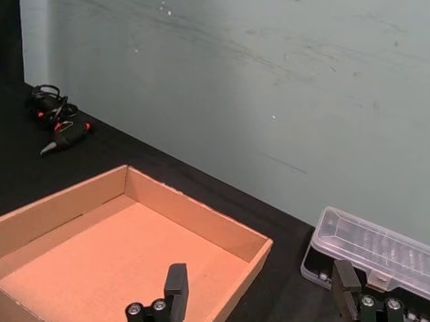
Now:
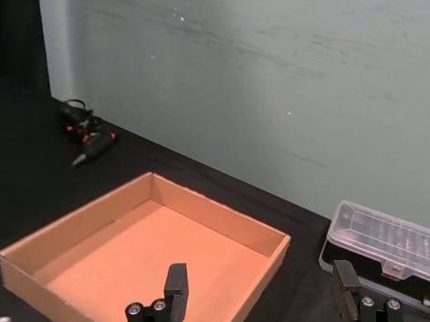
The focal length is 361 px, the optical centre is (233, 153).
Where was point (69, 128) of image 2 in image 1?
[40, 114]
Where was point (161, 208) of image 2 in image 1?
[134, 204]
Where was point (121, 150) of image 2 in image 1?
[96, 141]
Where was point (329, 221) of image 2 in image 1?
[312, 227]
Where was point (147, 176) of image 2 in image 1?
[122, 169]
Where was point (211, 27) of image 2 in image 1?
[199, 24]
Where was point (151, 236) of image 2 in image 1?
[121, 233]
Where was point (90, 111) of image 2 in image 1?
[65, 98]
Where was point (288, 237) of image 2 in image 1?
[270, 241]
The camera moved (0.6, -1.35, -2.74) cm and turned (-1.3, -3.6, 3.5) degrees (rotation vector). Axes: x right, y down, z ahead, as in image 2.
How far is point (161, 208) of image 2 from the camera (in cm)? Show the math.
Match in image 1: (134, 204)
Lens distortion: small
Without the rotation = (134, 204) rotated by (1.3, 3.6, -3.5) degrees = (161, 200)
Shift in y = 200 − 208 = -8 px, too small to triangulate
Estimated depth ≈ 46.9 cm
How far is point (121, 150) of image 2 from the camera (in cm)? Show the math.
Match in image 1: (96, 141)
Lens distortion: small
Without the rotation = (96, 141) rotated by (1.3, 3.6, -3.5) degrees = (121, 141)
Shift in y = 141 − 150 = -9 px, too small to triangulate
Estimated depth ≈ 59.3 cm
